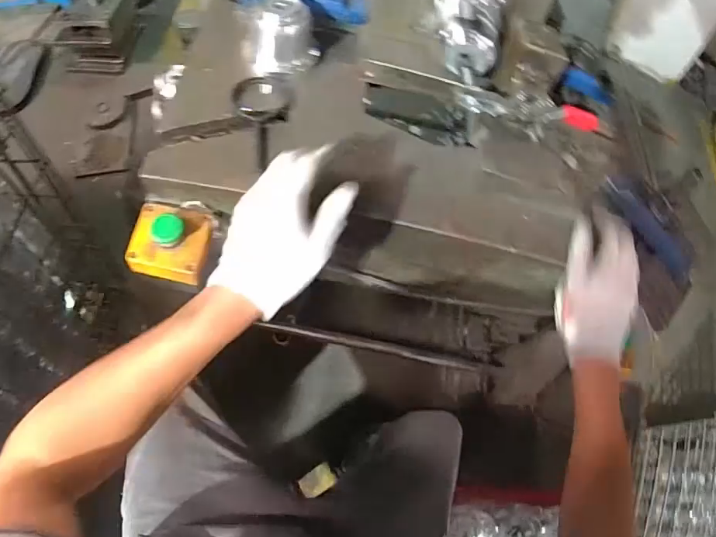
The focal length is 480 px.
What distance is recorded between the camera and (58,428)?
0.269 meters

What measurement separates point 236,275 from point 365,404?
0.801 m

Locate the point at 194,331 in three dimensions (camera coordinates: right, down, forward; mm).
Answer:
(-117, 46, 328)

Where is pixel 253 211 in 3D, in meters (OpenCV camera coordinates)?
(-0.084, -0.046, 0.379)

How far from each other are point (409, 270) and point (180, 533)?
0.413 metres

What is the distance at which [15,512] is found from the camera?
0.219 m

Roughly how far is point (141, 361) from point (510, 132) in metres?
0.437

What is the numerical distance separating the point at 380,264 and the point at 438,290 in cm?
10.4

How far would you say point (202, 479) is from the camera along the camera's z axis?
529mm

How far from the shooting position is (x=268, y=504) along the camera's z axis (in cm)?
51.8

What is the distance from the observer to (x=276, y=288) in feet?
1.164

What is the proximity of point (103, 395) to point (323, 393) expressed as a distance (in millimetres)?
850

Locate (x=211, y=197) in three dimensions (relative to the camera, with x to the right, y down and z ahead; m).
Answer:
(-0.152, -0.075, 0.480)

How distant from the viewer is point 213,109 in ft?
1.637

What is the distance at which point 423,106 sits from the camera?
4.698ft

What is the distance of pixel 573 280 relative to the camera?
16.52 inches

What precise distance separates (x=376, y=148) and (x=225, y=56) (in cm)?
21.9

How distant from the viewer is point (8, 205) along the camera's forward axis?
51.7cm
